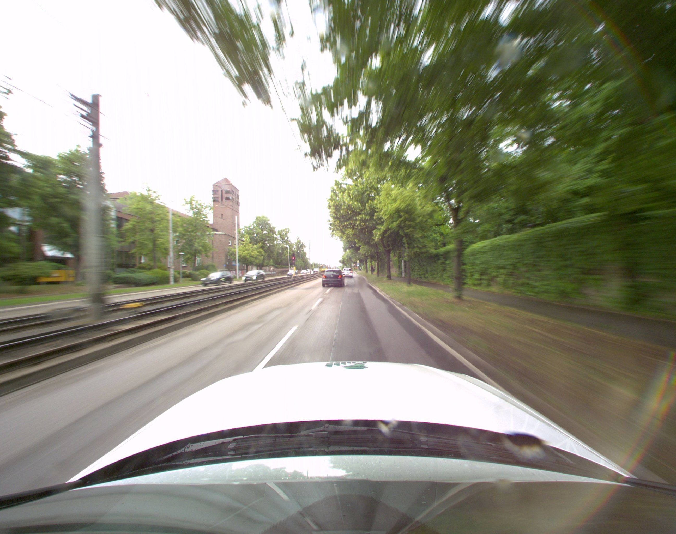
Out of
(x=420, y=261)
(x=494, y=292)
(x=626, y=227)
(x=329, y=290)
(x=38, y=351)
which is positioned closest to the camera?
(x=38, y=351)

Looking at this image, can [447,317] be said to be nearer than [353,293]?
Yes

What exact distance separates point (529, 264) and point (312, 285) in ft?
49.8

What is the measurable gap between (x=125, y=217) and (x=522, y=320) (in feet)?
155

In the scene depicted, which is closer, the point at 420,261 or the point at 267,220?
the point at 420,261

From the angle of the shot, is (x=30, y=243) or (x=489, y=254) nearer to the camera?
(x=489, y=254)

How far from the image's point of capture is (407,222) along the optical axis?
15.3 metres

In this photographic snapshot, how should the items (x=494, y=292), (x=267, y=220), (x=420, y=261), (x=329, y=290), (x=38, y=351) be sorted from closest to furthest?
(x=38, y=351), (x=494, y=292), (x=329, y=290), (x=420, y=261), (x=267, y=220)

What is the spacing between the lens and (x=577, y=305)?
7.74m

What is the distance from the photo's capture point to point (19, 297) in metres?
17.8

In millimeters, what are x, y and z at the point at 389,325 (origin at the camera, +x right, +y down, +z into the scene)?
(1192, 1517, 6457)

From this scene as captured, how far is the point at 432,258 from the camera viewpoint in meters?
20.8

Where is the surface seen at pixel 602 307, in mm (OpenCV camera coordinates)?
(7249, 1168, 7056)

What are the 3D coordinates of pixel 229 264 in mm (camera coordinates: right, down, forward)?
(-24885, -173, 55580)

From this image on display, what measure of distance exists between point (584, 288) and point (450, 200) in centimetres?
503

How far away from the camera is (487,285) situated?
13187 mm

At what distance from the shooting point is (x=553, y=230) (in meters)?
8.89

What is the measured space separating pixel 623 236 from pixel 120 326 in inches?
546

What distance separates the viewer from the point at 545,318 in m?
6.23

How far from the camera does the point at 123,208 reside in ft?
101

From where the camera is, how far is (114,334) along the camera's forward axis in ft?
19.2

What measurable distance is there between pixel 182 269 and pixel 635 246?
62.5 meters

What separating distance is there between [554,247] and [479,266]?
15.9ft
